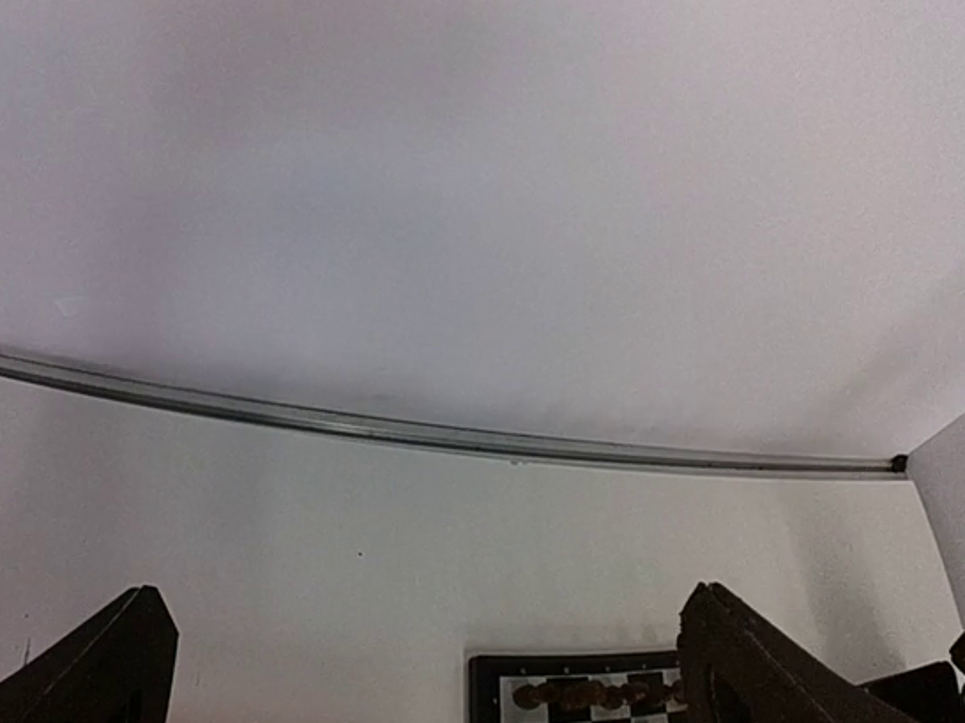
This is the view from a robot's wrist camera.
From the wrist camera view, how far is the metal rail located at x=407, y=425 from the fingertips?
~0.370m
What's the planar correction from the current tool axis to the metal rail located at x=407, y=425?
0.014m left, then 0.181m down
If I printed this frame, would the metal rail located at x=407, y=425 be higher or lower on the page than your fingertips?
higher
